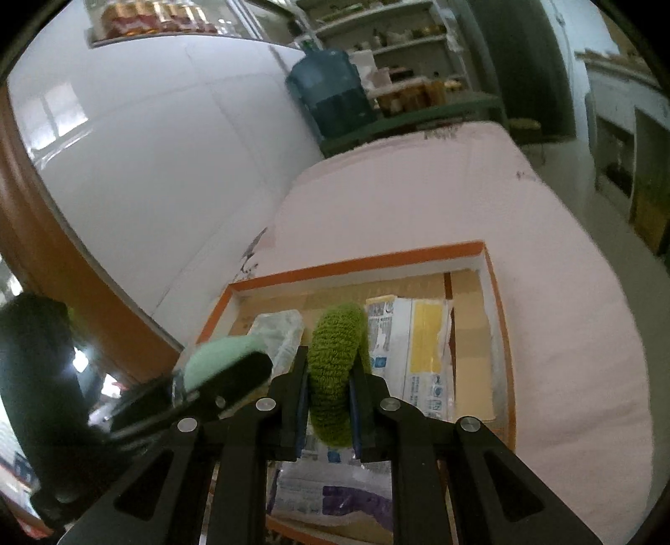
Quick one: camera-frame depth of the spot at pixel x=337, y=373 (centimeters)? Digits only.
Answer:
9.5
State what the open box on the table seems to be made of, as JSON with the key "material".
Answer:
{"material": "cardboard"}
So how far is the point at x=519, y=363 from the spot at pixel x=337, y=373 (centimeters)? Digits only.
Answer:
13.9
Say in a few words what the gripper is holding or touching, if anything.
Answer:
a fuzzy green knitted-looking item
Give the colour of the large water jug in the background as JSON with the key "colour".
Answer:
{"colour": "blue"}
